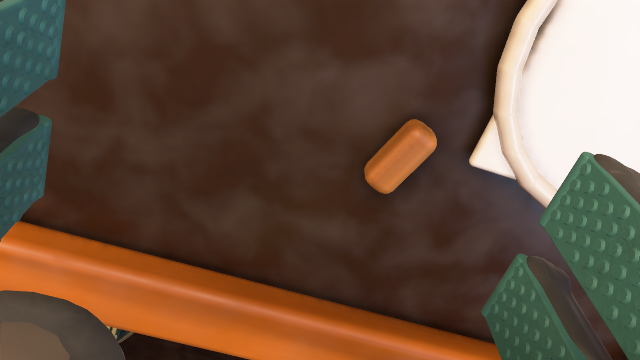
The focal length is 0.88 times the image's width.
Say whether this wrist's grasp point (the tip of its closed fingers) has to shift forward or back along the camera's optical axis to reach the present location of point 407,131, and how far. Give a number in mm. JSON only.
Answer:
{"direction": "forward", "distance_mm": 241}

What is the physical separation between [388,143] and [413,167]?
2.4 centimetres

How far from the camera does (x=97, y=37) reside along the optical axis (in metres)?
0.356

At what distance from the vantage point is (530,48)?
342mm

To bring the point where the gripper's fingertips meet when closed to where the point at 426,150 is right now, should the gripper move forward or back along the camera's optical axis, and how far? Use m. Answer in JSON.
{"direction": "forward", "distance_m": 0.241}

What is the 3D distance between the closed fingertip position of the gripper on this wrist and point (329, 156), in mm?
270

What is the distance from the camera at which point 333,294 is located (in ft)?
1.511

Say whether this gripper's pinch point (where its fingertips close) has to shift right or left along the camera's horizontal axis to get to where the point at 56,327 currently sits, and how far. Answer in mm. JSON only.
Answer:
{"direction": "left", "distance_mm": 16}

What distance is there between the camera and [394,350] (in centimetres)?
44.4

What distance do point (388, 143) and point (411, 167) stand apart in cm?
2.3

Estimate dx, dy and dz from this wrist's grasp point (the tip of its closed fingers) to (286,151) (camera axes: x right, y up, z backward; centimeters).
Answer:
(-2.1, 1.8, -26.7)

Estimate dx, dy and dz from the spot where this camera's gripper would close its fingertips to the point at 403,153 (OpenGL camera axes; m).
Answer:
(0.058, 0.015, -0.242)

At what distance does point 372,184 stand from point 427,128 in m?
0.052

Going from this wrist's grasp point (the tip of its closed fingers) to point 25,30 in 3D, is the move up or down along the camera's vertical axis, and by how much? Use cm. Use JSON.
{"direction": "up", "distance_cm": 2.4}

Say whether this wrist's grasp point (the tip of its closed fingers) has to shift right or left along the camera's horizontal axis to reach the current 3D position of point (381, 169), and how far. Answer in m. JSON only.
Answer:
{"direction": "right", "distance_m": 0.044}

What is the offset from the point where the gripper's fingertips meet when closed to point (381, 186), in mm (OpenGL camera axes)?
(44, -6, -254)

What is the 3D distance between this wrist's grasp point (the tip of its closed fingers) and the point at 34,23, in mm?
62

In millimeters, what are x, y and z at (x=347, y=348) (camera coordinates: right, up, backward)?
(22, -132, -442)

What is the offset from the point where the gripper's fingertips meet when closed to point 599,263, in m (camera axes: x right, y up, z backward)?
(0.057, -0.018, 0.018)

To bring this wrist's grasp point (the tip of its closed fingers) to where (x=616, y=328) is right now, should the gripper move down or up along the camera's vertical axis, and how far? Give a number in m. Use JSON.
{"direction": "down", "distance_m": 0.029}
